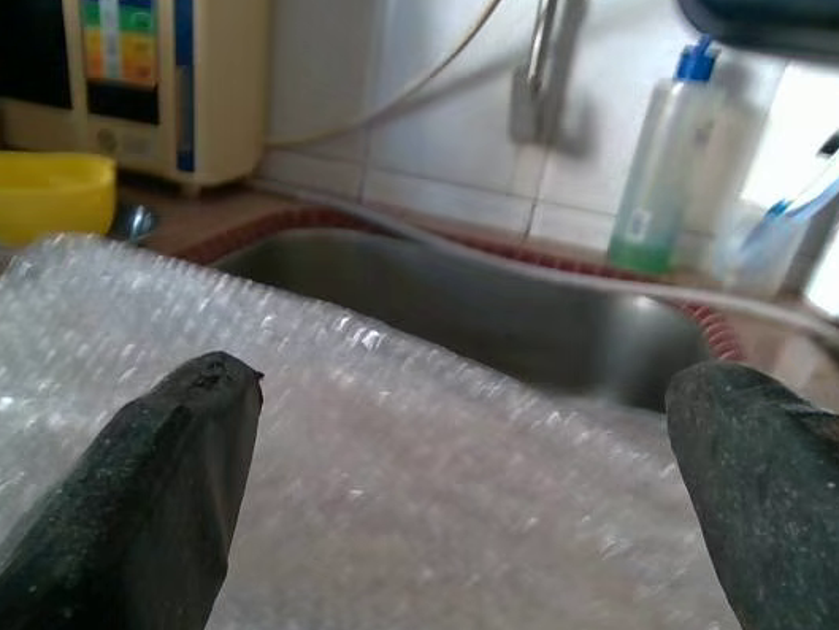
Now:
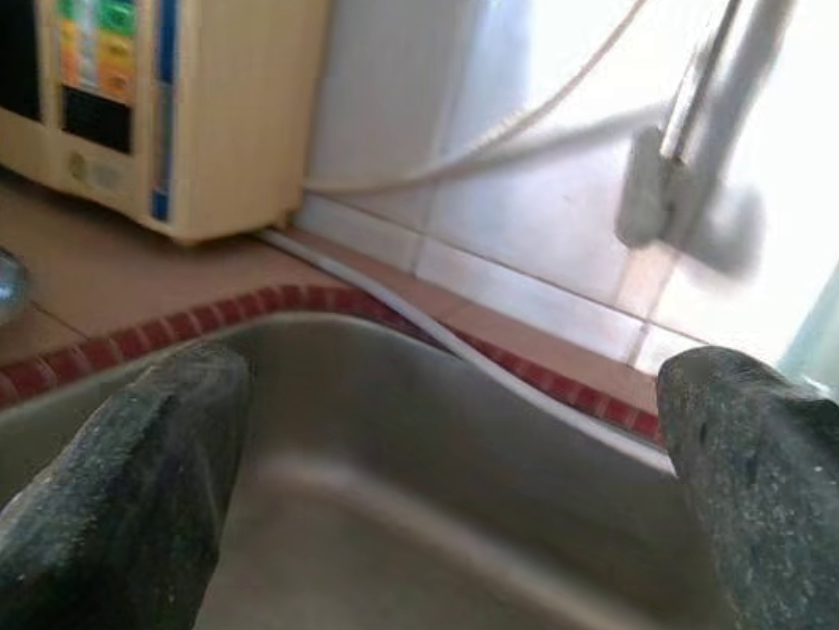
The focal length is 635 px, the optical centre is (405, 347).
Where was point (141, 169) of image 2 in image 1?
[168, 134]
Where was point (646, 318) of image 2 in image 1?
[534, 197]
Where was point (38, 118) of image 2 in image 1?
[70, 106]
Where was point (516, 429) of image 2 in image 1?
[465, 281]
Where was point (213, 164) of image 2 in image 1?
[220, 125]
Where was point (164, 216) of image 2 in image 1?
[191, 168]
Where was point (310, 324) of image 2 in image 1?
[306, 236]
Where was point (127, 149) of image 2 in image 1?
[156, 121]
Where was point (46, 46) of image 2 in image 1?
[72, 49]
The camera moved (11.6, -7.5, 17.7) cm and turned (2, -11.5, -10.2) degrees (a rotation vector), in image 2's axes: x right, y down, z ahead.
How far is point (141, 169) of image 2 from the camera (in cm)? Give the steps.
Match in image 1: (168, 134)
Lens distortion: small
Without the rotation = (168, 134) rotated by (-2, 11.5, 10.2) degrees = (342, 142)
Shift in x = 342 - 141 = 201 px
Pixels from centre = 342 - 405 = -63 px
Depth = (focal length * move right - pixels from centre * move ahead) / shift = (635 * 11.6 - (-63) * 17.7) / 201 = (7366 - (-1115.1)) / 201 = 8481.1 / 201 = 42.2 cm
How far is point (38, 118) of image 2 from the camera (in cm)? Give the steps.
Match in image 1: (70, 106)
Lens distortion: small
Without the rotation = (70, 106) rotated by (-2, 11.5, 10.2) degrees = (262, 107)
Shift in x = 262 - 38 = 224 px
Pixels from centre = 262 - 405 = -143 px
Depth = (focal length * move right - pixels from centre * move ahead) / shift = (635 * 11.6 - (-143) * 17.7) / 224 = (7366 - (-2531.1)) / 224 = 9897.1 / 224 = 44.2 cm
